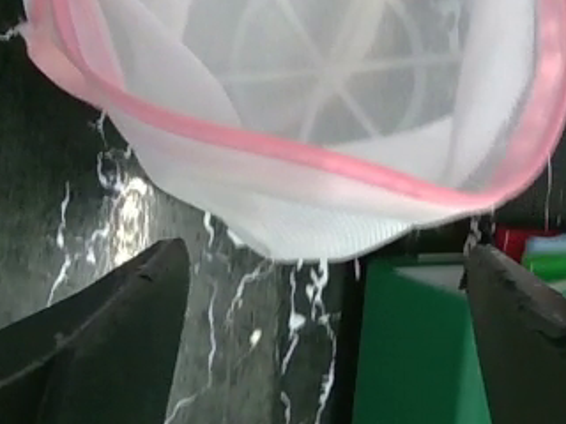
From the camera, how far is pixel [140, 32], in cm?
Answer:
roughly 21.3 centimeters
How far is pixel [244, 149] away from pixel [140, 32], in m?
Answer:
roughly 0.060 meters
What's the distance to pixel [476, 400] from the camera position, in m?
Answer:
roughly 0.279 meters
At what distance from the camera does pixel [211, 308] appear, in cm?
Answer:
roughly 31.3 centimeters
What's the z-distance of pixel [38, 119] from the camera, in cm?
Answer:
roughly 27.2 centimeters
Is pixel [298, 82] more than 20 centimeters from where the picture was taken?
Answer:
yes
